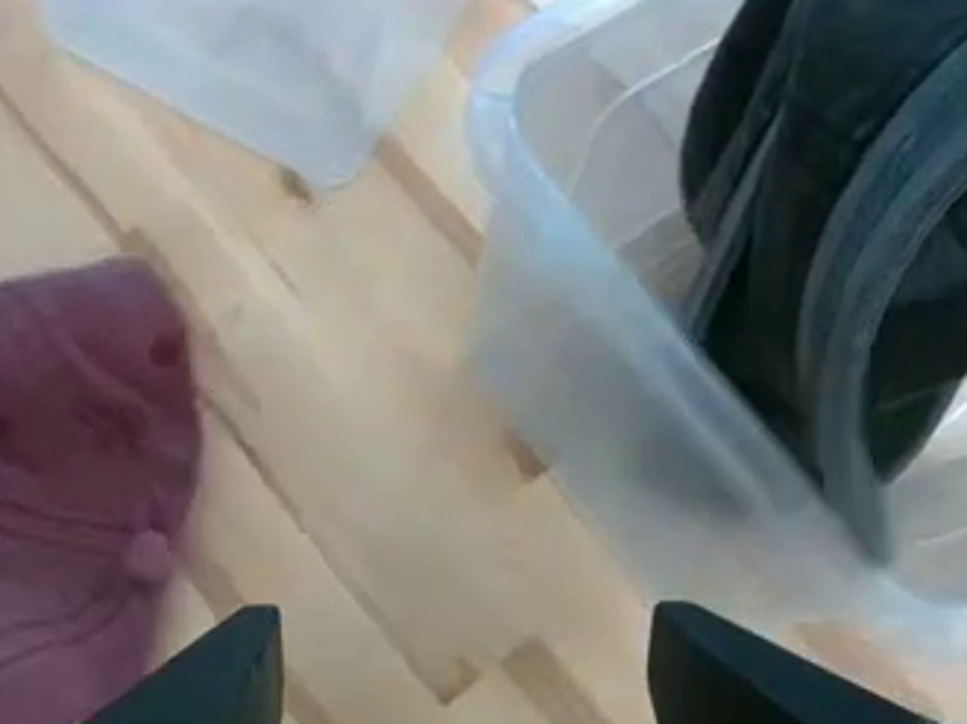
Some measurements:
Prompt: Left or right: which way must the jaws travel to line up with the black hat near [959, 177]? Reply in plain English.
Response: Relative to the gripper, the black hat near [959, 177] is on the right.

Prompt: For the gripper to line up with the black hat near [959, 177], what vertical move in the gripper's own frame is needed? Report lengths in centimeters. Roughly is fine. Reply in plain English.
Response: Seen from the wrist camera, the black hat near [959, 177] sits off the gripper axis vertically, at 5 centimeters up.

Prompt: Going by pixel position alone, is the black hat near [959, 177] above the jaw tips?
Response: Yes.

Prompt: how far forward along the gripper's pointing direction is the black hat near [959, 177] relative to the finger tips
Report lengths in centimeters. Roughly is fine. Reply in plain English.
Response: Projected onto the approach axis, the distance from the fingertips to the black hat near [959, 177] comes to 10 centimeters.

